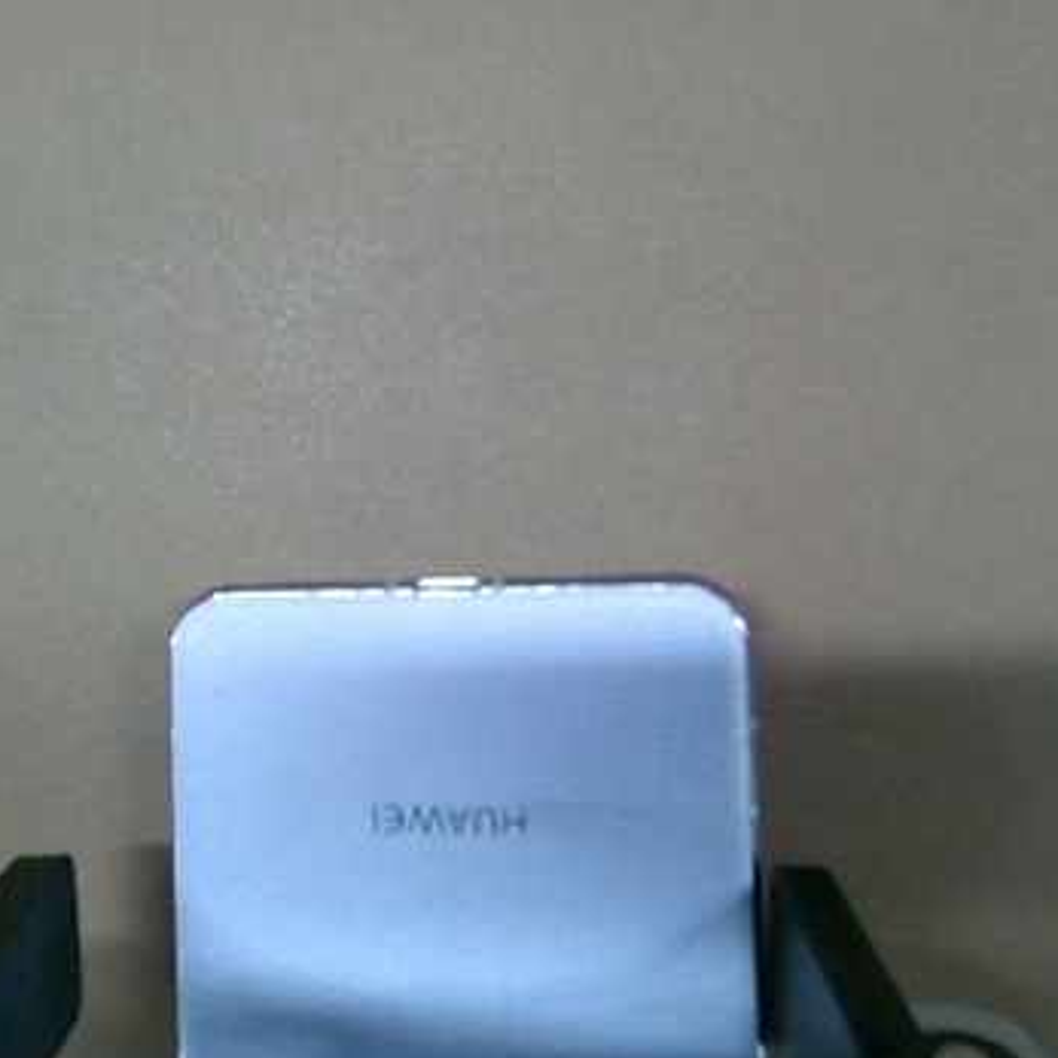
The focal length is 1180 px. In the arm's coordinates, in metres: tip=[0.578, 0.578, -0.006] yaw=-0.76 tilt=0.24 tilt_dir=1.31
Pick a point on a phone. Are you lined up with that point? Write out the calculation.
Phone: pixel (461, 861)
Going straight down, the gripper lands at: (436, 894)
Error right in the image ≈ 0.007 m
Error up in the image ≈ 0.009 m
Image right, in the arm's axes = (cos(yaw), sin(yaw)) = (cos(-0.76), sin(-0.76)) = (0.725, -0.689)
Image up, in the arm's axes = (-sin(yaw), cos(yaw)) = (0.689, 0.725)
Move = error right × image right + error up × image up = 0.007 × (0.725, -0.689) + 0.009 × (0.689, 0.725) = (0.011, 0.002) m
Goal = tip + move = (0.578, 0.578) + (0.011, 0.002) = (0.589, 0.580) m
Length of the move = √(0.011² + 0.002²) = 0.011 m
Lined up (within 0.02 m)? 0.011 < 0.02, so yes
